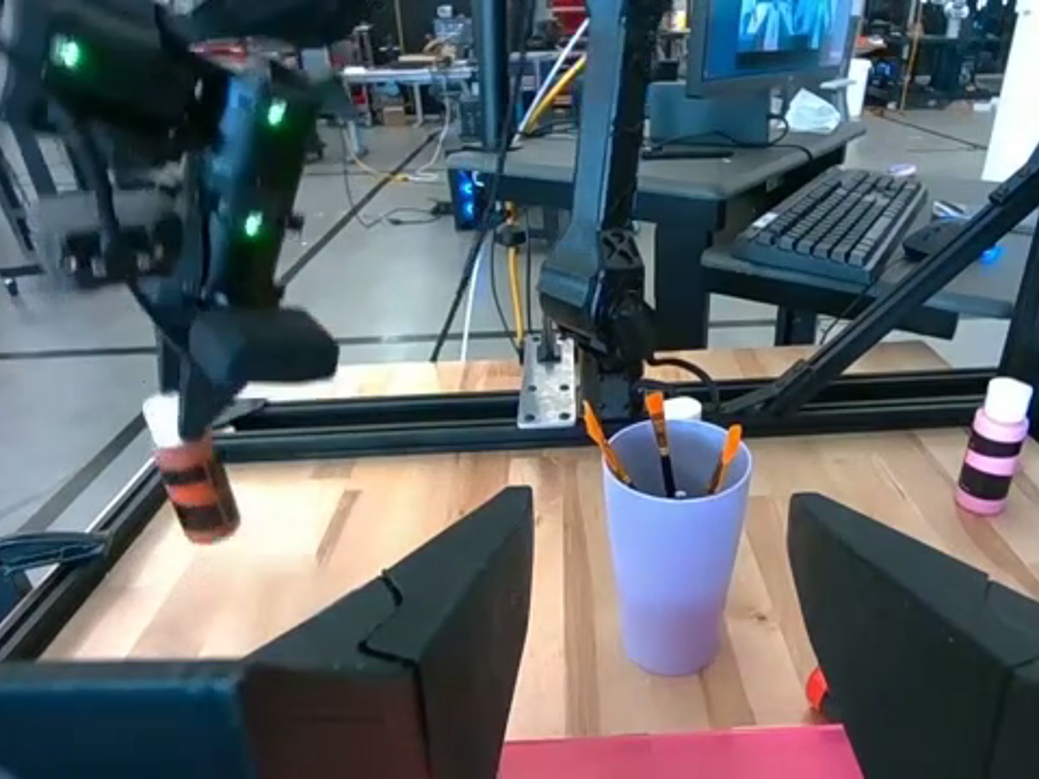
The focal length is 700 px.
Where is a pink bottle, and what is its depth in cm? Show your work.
Pixel: (998, 420)
Edges: (978, 514), (1013, 380)
Size in pixels = √((1013 - 978)² + (514 - 380)²) = 138 px
True size ≈ 10.2 cm
Depth = focal length × true size / size in pixels = 700 × 10.2 / 138 = 51.7 cm
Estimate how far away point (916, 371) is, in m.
0.669
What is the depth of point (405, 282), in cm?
341.3
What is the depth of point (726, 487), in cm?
36.5
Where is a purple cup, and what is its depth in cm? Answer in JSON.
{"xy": [672, 537], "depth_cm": 34.4}
